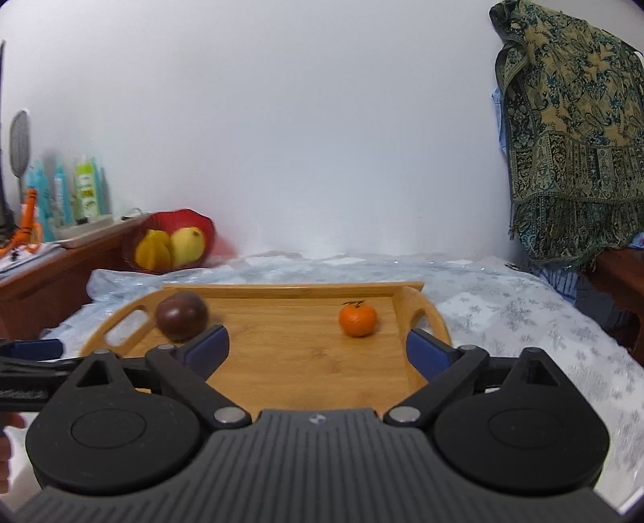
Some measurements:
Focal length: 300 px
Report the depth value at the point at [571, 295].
493 mm
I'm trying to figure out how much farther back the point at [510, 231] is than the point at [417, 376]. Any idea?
368 mm
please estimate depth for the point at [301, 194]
700 mm
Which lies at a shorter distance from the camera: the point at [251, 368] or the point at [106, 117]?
The point at [251, 368]
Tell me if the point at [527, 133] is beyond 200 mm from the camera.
Yes
